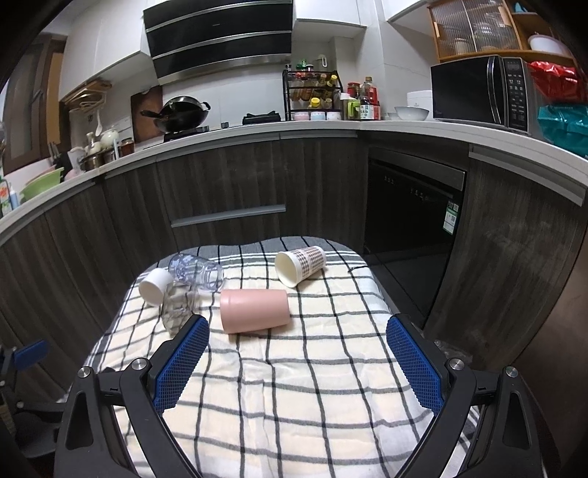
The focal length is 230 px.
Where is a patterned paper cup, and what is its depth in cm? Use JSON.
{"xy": [298, 264], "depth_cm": 43.9}
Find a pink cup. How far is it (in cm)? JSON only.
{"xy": [246, 309], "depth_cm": 33.9}
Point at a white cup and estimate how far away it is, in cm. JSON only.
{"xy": [151, 288], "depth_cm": 39.6}
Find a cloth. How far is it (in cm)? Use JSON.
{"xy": [315, 395], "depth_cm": 25.9}
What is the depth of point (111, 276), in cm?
92.3
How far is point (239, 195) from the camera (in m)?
1.032
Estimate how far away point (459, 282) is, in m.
0.507
